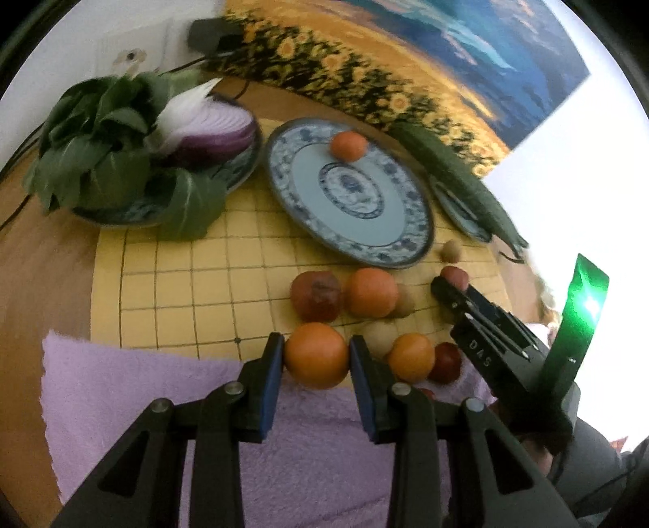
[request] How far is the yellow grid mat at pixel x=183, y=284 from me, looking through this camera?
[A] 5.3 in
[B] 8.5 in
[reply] A
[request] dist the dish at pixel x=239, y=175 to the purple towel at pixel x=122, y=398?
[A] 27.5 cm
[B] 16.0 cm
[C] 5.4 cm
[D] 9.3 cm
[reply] B
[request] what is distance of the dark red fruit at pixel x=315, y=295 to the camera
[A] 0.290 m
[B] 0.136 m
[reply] B
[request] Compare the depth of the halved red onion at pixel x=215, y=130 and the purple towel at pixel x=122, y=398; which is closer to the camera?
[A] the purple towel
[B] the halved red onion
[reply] A
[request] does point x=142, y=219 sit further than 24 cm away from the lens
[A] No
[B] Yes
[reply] A
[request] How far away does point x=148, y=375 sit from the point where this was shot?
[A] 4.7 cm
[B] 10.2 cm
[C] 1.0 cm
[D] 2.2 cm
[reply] B
